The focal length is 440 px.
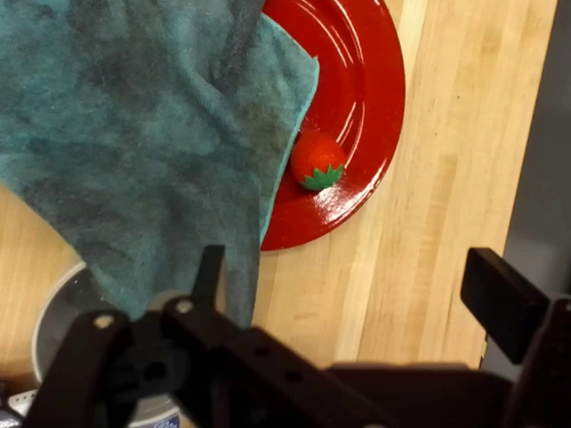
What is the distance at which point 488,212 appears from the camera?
1.572 feet

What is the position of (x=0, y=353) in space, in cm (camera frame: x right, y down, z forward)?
(-20.2, 10.0, 30.1)

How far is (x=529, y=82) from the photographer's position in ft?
1.58

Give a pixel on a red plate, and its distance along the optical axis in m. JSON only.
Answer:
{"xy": [382, 76], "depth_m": 0.381}

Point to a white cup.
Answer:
[55,315]

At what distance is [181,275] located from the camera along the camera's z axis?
0.21m

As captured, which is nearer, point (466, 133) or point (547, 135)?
point (466, 133)

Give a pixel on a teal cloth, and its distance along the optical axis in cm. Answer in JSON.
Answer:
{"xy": [141, 131], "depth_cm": 29.2}

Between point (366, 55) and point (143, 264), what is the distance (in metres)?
0.27

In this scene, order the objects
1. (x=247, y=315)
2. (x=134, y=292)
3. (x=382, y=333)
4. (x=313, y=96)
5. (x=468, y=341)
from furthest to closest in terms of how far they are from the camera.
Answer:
(x=468, y=341), (x=382, y=333), (x=313, y=96), (x=247, y=315), (x=134, y=292)

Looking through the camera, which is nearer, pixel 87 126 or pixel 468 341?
pixel 87 126

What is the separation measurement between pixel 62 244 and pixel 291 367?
278 mm

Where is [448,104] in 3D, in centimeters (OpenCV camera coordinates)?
(16.1, -10.9, 44.1)

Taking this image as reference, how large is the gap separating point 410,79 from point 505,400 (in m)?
0.38

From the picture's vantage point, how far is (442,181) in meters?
0.45

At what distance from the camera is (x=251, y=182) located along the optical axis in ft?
0.99

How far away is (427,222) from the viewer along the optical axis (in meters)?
0.45

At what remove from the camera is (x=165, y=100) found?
0.30m

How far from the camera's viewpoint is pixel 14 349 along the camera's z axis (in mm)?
305

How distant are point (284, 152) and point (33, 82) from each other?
7.37 inches
